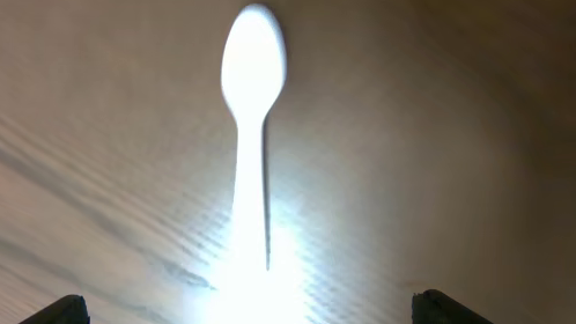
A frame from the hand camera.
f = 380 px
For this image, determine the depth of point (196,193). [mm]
Approx. 226 millimetres.
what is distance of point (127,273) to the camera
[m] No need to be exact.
Approx. 0.24 metres.
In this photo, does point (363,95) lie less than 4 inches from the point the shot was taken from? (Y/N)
N.
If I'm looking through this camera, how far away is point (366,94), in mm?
Approx. 208 millimetres.
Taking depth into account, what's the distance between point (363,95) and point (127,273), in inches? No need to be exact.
Approx. 7 inches.
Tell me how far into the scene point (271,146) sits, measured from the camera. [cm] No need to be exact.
Approx. 22 centimetres.
